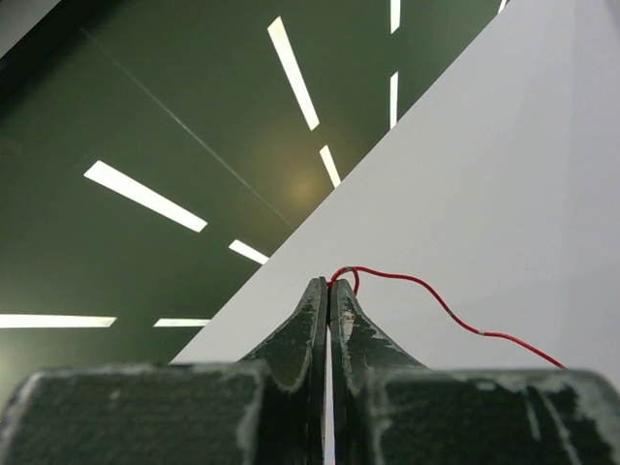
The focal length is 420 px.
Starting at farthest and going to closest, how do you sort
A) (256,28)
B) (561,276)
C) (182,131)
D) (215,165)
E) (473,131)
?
(215,165) > (182,131) > (256,28) > (473,131) > (561,276)

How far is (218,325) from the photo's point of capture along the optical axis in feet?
2.586

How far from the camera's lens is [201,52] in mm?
1043

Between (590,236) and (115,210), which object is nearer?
(590,236)

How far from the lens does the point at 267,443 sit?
38mm

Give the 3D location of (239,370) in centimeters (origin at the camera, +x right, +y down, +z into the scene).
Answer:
(-0.6, 1.2, 3.5)

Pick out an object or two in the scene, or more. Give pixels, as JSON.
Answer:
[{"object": "red wire", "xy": [447, 310]}]

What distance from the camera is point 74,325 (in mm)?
1392

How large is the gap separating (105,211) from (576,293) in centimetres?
115.4

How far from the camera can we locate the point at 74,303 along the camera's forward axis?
133.4 centimetres

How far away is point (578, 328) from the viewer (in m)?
0.680

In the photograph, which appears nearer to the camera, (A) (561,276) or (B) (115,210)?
(A) (561,276)

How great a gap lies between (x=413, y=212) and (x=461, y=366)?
283 millimetres

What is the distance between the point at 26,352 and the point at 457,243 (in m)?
1.345

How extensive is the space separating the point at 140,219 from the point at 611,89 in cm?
119.9

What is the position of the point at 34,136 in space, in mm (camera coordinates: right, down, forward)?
(-696, -244, 1097)

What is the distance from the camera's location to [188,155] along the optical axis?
1191 mm

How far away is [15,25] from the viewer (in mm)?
1075
